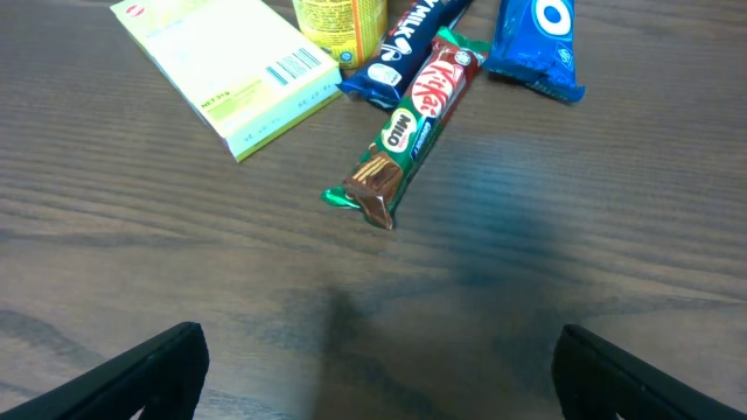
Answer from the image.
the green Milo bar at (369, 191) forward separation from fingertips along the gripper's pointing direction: 9.8 centimeters.
